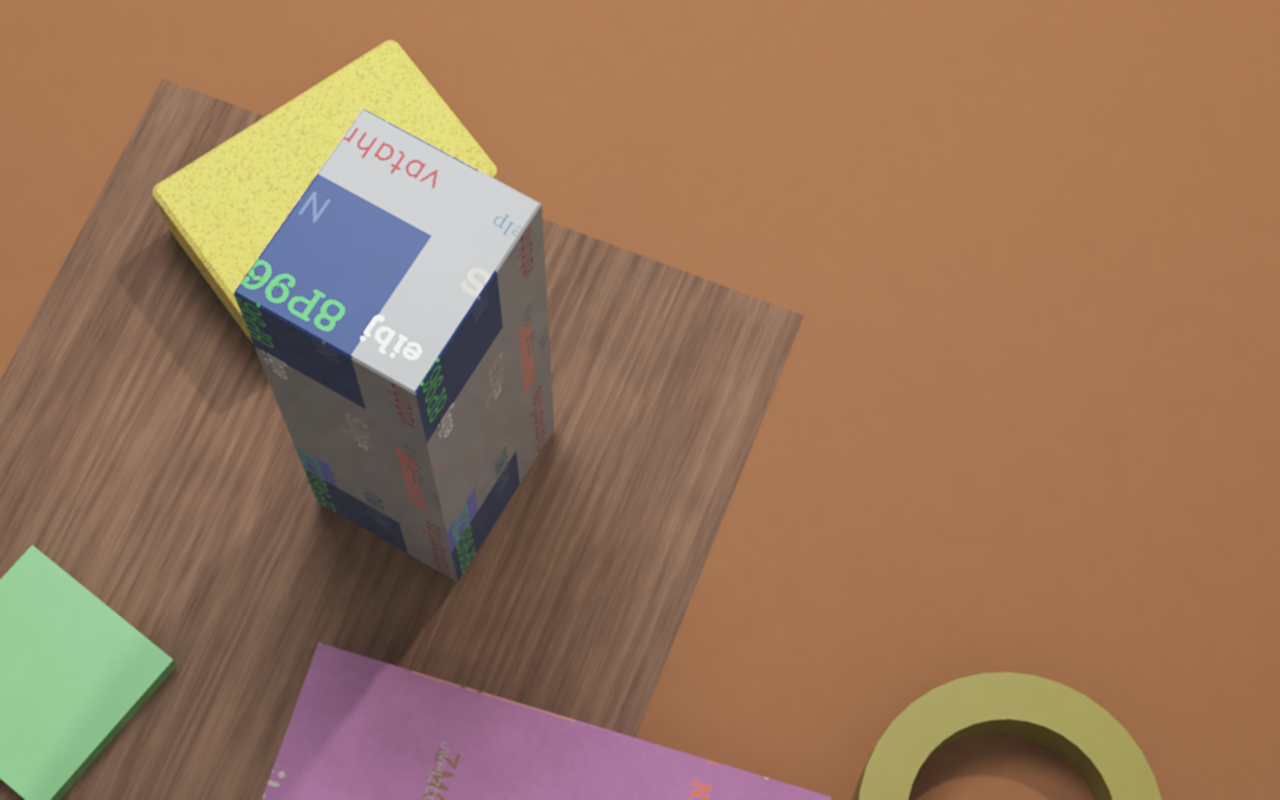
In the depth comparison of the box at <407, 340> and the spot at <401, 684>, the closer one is the box at <407, 340>.
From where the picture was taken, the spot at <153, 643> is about 81.8 centimeters away.
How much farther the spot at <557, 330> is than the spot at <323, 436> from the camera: 12.5 centimeters.
